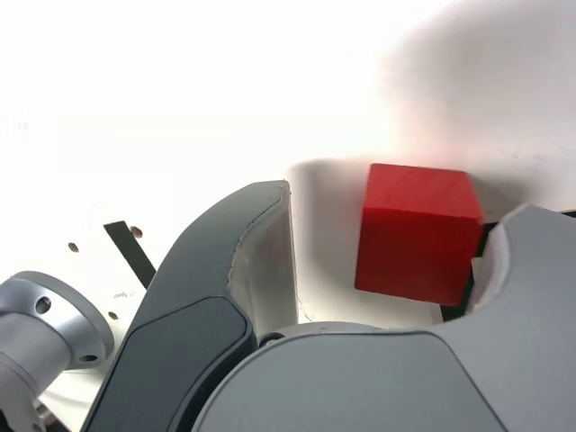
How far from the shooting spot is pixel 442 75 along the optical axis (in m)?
0.13

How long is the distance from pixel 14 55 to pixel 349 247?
0.660 feet

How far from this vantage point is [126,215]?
21.8 centimetres

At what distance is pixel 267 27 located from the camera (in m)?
0.14

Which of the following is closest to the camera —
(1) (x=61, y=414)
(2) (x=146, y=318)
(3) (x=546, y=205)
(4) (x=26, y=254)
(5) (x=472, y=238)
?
(2) (x=146, y=318)

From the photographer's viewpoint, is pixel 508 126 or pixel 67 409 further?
pixel 67 409

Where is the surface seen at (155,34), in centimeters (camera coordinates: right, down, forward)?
(-5.8, -8.1, 15.5)

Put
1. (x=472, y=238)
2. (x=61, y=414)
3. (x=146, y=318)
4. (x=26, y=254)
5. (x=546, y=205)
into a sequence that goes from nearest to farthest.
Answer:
(x=146, y=318) → (x=472, y=238) → (x=546, y=205) → (x=26, y=254) → (x=61, y=414)

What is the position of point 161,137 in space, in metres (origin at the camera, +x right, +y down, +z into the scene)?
(-0.064, -0.041, 0.182)

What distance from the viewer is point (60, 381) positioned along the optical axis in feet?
1.24

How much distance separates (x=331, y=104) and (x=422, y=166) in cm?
4.7

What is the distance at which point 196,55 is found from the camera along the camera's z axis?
15.5 centimetres

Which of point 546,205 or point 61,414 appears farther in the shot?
point 61,414

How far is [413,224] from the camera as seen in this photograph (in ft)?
0.41

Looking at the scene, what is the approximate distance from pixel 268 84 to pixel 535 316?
0.421 feet

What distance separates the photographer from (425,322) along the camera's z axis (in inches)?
7.62

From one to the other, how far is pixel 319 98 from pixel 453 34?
0.177 ft

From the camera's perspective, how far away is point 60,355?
10.72 inches

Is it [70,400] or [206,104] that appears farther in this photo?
[70,400]

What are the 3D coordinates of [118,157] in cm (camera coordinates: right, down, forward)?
(-9.4, -3.3, 19.6)

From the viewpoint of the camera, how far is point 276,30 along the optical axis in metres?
0.14

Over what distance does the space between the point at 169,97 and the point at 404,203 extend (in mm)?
120

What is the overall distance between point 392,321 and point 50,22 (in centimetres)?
23.4
